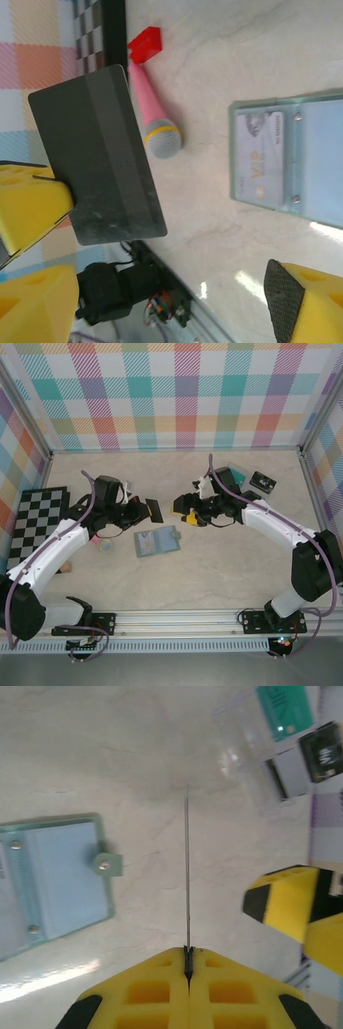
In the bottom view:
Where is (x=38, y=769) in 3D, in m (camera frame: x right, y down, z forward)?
(-0.110, -0.073, 0.238)

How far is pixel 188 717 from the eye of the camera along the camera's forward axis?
0.354 m

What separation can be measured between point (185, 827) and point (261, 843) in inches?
7.89

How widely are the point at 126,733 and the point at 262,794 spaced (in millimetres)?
283

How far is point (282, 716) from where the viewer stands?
388 millimetres

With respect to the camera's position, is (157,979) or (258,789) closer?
(157,979)

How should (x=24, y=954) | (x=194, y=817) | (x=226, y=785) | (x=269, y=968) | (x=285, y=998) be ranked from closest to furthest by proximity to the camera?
(x=285, y=998)
(x=24, y=954)
(x=194, y=817)
(x=226, y=785)
(x=269, y=968)

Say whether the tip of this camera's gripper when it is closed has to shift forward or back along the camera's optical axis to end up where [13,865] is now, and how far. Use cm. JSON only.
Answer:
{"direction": "forward", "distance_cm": 13.0}

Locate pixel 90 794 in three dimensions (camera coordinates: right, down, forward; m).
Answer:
(-0.077, -0.060, 0.271)

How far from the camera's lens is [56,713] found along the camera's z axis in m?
0.244

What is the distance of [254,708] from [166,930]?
1.099ft

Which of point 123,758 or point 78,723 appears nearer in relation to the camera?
point 78,723

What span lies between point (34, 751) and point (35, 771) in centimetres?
1.7

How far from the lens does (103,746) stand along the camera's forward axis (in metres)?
0.277

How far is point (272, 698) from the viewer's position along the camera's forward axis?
372 mm

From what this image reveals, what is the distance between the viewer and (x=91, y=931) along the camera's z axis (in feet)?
0.922

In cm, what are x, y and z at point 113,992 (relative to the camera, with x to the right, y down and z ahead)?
(-1.3, 3.1, 6.4)

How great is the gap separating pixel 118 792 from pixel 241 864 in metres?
0.254

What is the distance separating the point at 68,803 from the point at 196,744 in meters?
0.194

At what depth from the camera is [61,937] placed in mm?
261

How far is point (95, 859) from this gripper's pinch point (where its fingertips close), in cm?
18.1

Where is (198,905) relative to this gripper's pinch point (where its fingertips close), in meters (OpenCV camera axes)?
(0.033, 0.032, 0.300)

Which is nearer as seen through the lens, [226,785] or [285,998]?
[285,998]

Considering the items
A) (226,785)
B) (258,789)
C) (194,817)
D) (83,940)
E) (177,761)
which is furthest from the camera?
(258,789)

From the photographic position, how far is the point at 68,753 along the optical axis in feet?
0.834

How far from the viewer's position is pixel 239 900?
18.32 inches

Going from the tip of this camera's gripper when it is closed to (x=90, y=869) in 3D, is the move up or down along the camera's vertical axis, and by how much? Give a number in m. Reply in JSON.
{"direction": "up", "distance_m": 0.025}
